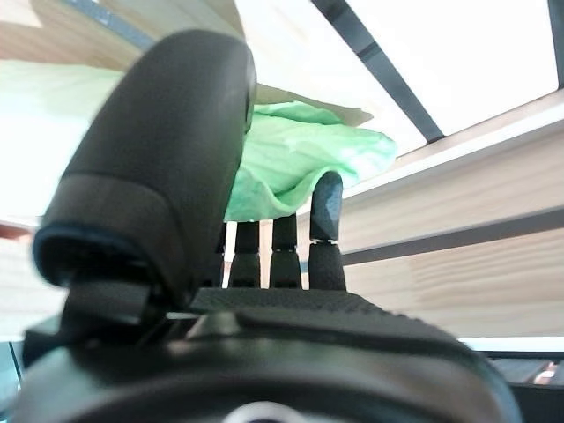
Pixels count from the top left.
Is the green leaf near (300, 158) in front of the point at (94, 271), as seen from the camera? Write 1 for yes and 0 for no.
0
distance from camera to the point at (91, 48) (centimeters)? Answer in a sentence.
The estimated depth of the point at (91, 48) from the camera is 13.8 cm.
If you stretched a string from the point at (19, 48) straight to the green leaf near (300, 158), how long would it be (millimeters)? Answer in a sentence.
The Euclidean distance from the point at (19, 48) to the green leaf near (300, 158) measures 156 mm.
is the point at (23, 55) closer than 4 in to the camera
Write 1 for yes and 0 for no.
0
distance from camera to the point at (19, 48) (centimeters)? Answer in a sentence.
The z-distance from the camera to the point at (19, 48) is 13.5 cm.
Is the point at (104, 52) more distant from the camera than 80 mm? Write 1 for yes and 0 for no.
1
